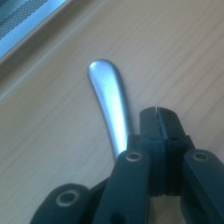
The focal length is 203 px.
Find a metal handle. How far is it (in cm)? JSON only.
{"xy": [110, 99], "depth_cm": 11.8}
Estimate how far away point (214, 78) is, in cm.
12.5
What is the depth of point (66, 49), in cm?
13.0
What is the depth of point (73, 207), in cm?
5.1
